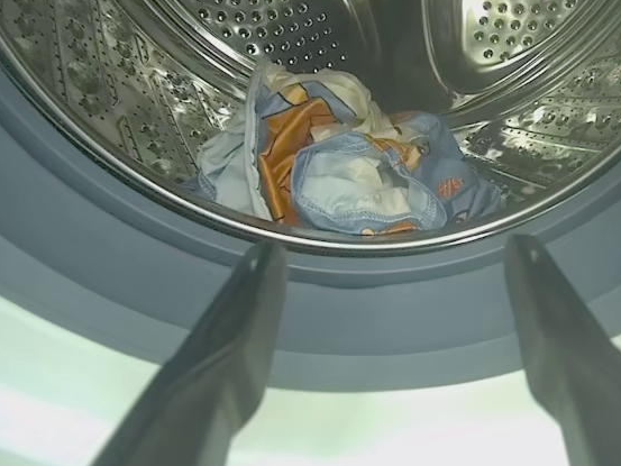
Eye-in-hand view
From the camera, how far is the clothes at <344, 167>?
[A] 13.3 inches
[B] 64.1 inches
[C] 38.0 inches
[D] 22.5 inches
A
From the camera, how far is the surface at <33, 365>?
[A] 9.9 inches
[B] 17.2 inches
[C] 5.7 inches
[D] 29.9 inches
A
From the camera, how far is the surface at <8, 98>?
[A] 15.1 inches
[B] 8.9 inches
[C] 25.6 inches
B
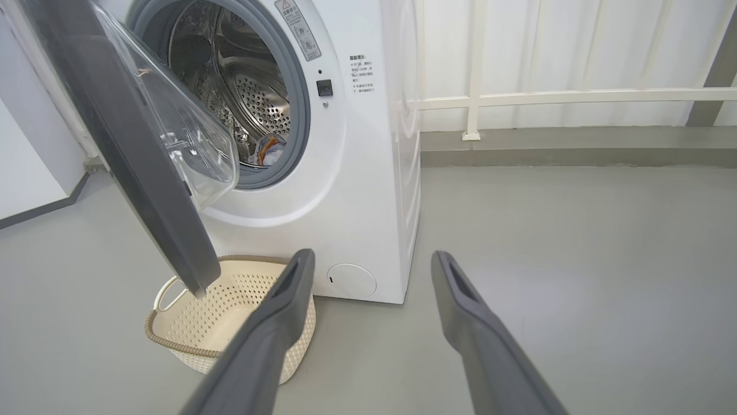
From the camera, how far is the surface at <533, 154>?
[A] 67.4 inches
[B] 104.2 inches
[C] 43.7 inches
C
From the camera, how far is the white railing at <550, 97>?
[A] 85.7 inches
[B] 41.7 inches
B
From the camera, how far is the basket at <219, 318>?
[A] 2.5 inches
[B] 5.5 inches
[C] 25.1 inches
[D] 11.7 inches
C
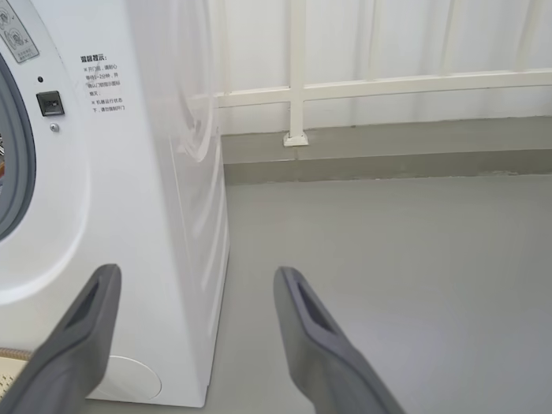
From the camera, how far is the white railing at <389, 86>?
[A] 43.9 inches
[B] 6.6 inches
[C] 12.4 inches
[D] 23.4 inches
A
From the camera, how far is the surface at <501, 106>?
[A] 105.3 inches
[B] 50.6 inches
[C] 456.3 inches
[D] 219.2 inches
B
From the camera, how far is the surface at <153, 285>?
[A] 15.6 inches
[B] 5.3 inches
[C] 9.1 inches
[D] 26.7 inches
A
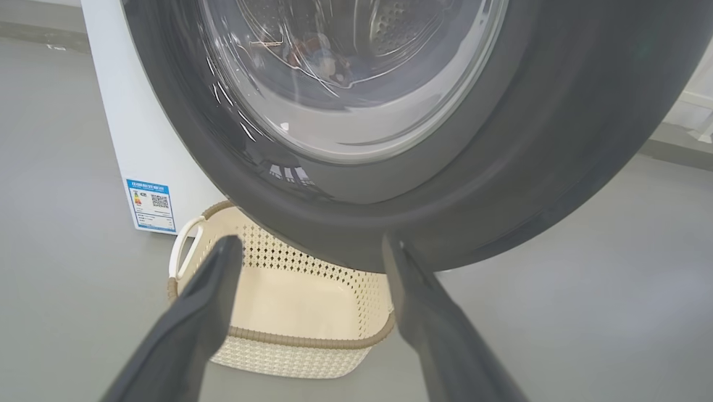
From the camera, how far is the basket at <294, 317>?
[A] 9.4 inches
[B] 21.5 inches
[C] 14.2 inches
B
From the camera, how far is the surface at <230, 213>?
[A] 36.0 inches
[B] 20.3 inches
B
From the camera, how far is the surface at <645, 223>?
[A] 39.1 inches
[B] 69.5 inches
A
